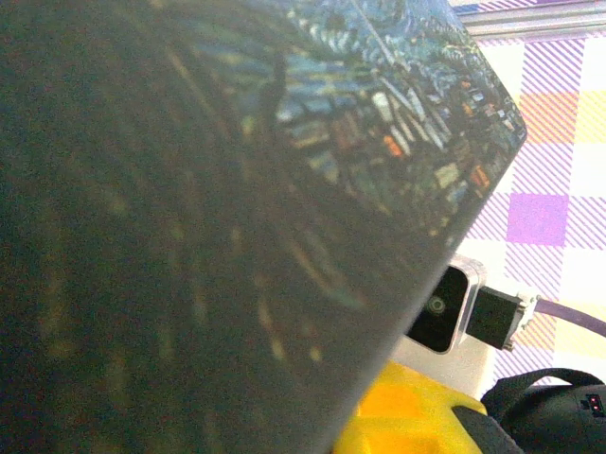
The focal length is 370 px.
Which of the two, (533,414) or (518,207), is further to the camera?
(518,207)

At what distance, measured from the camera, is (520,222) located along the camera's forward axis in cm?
65.0

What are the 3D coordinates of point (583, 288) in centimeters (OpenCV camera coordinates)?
(47.8, 10.1, 61.3)

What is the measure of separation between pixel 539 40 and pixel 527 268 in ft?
1.318

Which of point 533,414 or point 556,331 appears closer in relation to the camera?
point 533,414

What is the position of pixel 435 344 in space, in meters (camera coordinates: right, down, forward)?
(0.062, 0.053, 0.167)

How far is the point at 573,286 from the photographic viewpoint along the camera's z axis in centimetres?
61.9

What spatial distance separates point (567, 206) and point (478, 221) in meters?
0.140

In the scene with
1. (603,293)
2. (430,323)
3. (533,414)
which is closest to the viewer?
(430,323)

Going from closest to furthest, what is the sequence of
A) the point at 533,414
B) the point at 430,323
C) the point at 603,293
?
the point at 430,323, the point at 533,414, the point at 603,293

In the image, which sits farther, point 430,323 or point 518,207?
point 518,207

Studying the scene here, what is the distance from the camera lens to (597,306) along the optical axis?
0.606 meters

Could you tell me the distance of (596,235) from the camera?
609mm

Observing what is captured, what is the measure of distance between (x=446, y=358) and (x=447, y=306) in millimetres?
33

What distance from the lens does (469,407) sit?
0.069m

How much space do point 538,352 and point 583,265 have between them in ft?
0.548

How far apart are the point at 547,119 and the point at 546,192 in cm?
12.7

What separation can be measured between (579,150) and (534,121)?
8.6 cm

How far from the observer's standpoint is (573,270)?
2.032 ft

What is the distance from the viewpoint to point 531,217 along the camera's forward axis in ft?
2.111

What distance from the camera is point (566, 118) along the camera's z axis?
630mm

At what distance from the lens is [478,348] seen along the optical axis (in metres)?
0.174

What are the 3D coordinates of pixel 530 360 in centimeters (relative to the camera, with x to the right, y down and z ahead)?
(40.8, 23.2, 64.4)
